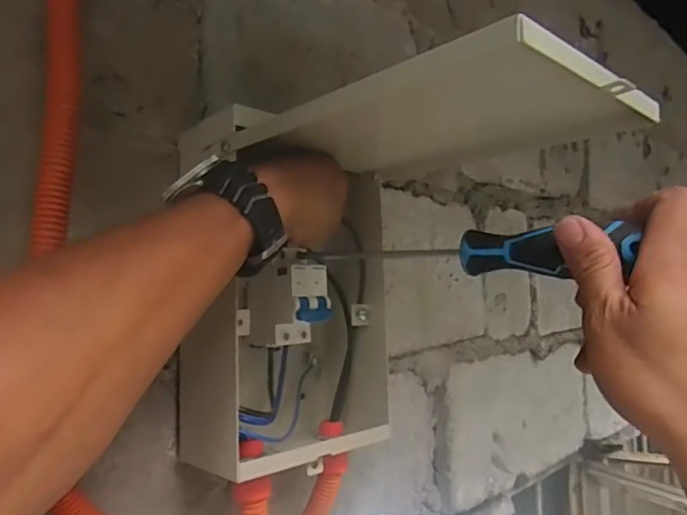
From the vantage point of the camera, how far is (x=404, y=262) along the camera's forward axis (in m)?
0.603

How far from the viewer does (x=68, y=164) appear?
0.339 meters

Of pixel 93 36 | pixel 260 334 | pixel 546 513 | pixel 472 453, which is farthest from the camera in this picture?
pixel 546 513

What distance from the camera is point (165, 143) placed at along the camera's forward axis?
1.384 feet

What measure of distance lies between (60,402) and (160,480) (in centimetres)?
23.3

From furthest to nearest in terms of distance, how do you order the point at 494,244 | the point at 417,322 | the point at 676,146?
the point at 676,146
the point at 417,322
the point at 494,244

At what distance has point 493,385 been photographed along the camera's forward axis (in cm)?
73.2

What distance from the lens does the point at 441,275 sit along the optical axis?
25.72 inches

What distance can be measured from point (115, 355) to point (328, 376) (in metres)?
0.291

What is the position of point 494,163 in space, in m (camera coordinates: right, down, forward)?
(0.211, -0.132, 0.747)

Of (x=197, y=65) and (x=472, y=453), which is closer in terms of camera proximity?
(x=197, y=65)

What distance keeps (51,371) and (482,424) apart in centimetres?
62.1

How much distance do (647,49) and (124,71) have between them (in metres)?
1.288

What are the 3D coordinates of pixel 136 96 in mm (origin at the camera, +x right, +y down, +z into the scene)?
(-158, -123, 409)

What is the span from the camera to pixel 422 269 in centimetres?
62.3

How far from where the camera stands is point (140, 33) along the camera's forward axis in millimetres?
417

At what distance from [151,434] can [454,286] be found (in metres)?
0.409

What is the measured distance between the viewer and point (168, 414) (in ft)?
1.338

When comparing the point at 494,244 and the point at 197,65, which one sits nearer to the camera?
the point at 494,244

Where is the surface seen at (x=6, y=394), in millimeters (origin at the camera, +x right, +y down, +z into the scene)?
(-117, 47, 185)

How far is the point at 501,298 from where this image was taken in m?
0.750

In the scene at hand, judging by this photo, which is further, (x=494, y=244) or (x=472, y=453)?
(x=472, y=453)

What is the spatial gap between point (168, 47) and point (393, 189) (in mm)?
286
